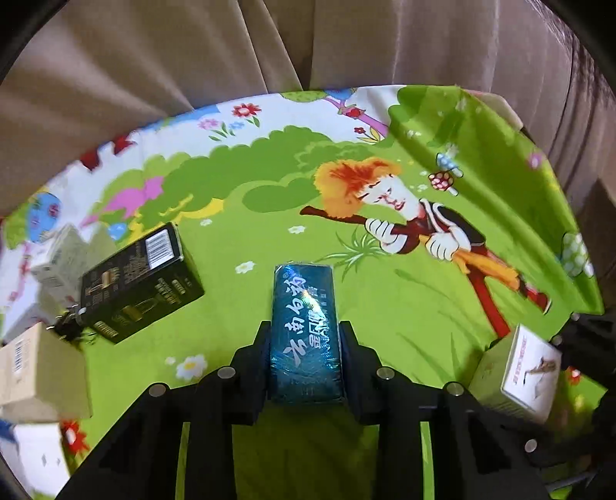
What's the long shiny blue box at (303, 330)'s width? In cm, please. No need to be exact. -> 3 cm or so.
How far back from the lens is the black box at (142, 280)? In cm, please. No need to be exact. -> The camera is 11 cm from the black box at (142, 280).
